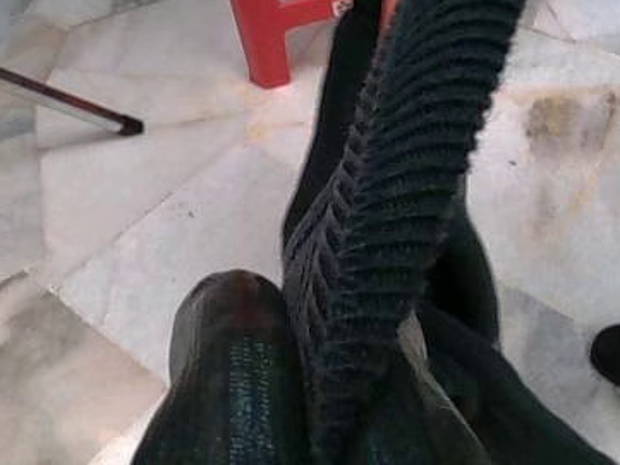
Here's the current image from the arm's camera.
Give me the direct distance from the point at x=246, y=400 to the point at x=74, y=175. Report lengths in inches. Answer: Roughly 36.1 in in a straight line.
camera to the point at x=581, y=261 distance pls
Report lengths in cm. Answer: It's roughly 73.8 cm from the lens.
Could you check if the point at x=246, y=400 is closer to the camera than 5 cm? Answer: nope
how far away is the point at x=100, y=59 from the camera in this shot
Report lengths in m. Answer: It's 1.004 m away.
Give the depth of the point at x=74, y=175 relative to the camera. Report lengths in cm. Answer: 91.8 cm, roughly.
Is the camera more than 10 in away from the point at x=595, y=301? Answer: yep
